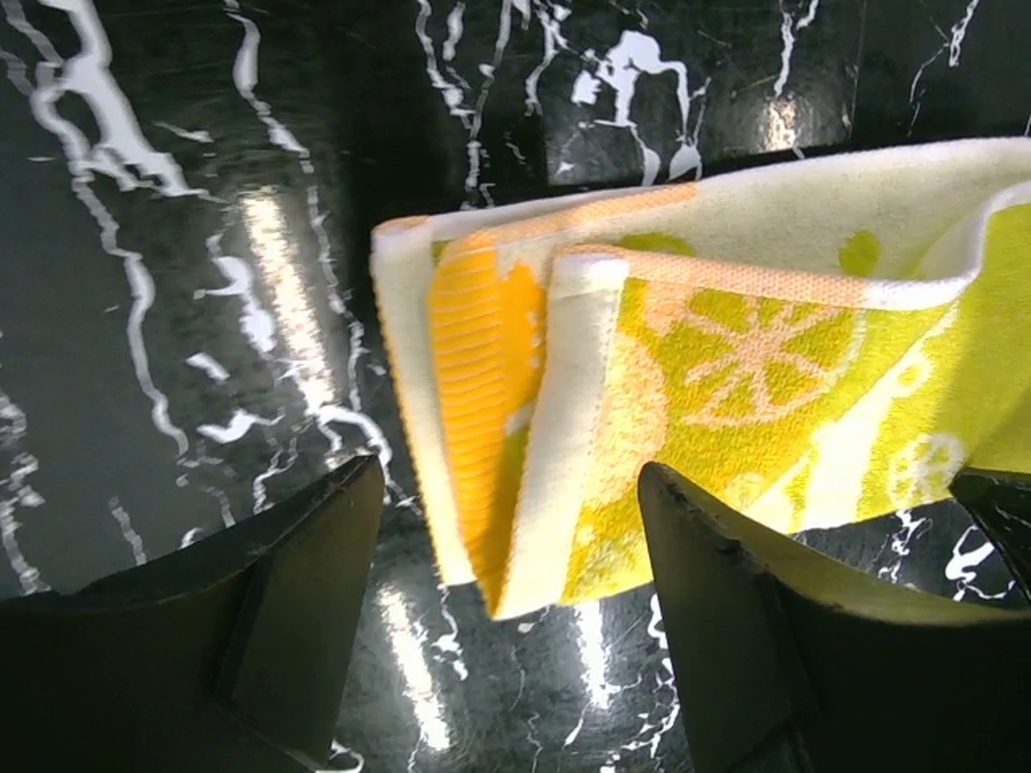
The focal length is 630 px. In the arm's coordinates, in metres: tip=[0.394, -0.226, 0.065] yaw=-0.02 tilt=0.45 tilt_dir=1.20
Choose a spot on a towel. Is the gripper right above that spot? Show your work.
Towel: at (796, 334)
Going straight down, the gripper lands at: (495, 421)
Offset right in the picture ~ 0.072 m
Offset up in the picture ~ 0.029 m
Picture right, in the arm's axes = (cos(yaw), sin(yaw)) = (cos(-0.02), sin(-0.02)) = (1.000, -0.020)
Picture up, in the arm's axes = (-sin(yaw), cos(yaw)) = (0.020, 1.000)
Move = offset right * picture right + offset up * picture up = 0.072 * (1.000, -0.020) + 0.029 * (0.020, 1.000) = (0.073, 0.028) m
Goal = tip + move = (0.394, -0.226) + (0.073, 0.028) = (0.467, -0.198) m
Distance to move = sqrt(0.073**2 + 0.028**2) = 0.078 m
Lined up (within 0.02 m)? 0.078 >= 0.02, so no
